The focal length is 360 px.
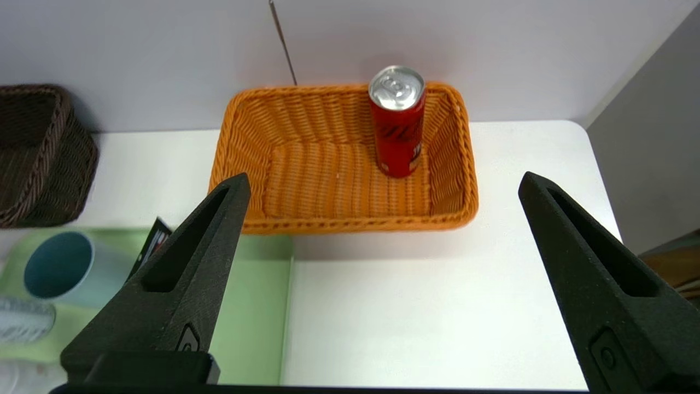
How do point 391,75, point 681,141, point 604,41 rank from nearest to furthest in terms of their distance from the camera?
point 391,75
point 604,41
point 681,141

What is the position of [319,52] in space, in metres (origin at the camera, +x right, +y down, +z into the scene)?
(-0.038, -0.170, 0.410)

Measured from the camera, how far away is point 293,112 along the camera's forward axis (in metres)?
0.475

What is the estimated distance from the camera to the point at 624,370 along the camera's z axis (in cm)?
6.9

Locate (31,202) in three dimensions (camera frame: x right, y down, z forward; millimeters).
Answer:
(-366, 3, 401)

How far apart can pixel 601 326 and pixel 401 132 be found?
312 mm

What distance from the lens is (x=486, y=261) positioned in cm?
43.3

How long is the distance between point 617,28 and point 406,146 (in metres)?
0.258

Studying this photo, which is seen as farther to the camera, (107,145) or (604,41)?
(107,145)

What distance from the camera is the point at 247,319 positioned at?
41.9cm

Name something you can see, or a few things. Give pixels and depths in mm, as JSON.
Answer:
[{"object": "red can", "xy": [398, 126], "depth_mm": 362}, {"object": "orange basket", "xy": [328, 174], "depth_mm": 488}, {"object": "grey side wall", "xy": [645, 137], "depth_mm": 604}]

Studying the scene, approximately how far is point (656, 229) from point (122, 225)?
43.21 inches

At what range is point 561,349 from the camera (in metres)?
0.384

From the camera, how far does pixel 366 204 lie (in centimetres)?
46.7

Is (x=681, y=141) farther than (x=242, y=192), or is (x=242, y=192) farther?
(x=681, y=141)

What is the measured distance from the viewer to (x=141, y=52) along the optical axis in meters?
0.415

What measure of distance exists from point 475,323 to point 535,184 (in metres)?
0.339

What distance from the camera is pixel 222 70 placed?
43.7 cm
